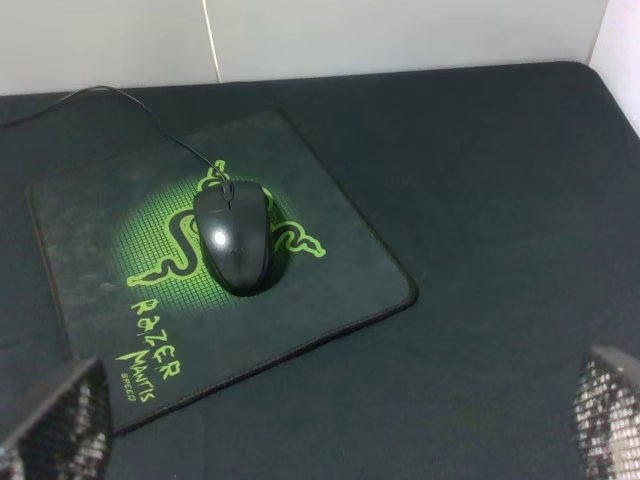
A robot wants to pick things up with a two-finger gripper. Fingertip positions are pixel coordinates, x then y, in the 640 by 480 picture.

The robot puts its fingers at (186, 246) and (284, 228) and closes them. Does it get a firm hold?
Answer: Yes

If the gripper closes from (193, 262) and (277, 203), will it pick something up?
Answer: Yes

